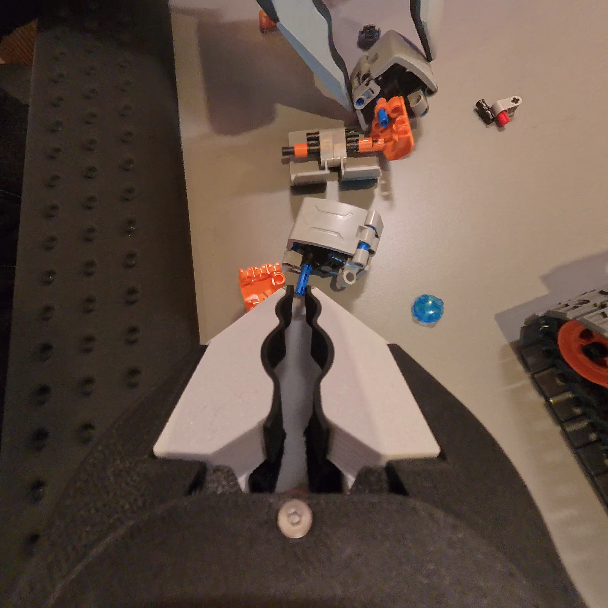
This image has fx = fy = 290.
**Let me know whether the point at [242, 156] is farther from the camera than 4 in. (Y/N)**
Y

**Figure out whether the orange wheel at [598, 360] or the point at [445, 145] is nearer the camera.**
The nearer one is the orange wheel at [598, 360].

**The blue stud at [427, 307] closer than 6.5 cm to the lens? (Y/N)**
N

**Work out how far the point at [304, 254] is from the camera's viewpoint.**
It's about 15.1 cm away.

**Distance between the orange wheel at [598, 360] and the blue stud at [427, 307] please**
The distance is about 7.2 cm.

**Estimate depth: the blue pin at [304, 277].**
About 15.2 cm from the camera.

